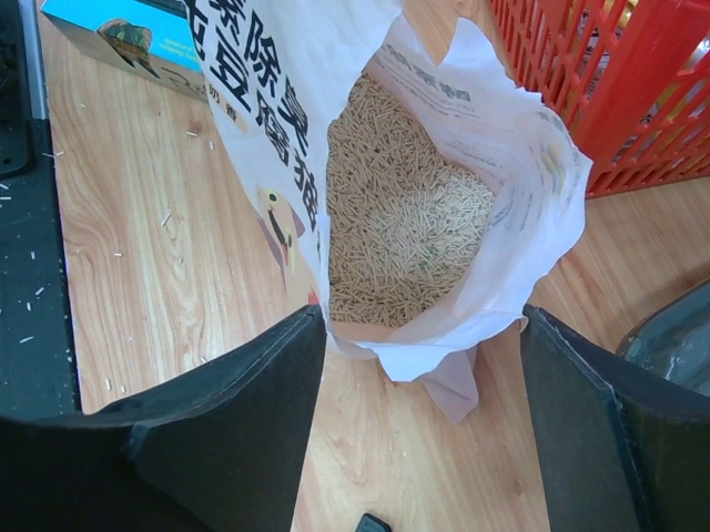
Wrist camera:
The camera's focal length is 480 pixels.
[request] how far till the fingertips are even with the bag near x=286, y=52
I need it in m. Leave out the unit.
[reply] 0.07
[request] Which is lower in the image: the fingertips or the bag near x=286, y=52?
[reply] the fingertips
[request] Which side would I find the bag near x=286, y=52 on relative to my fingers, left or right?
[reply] left
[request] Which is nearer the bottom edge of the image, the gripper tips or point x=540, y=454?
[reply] point x=540, y=454
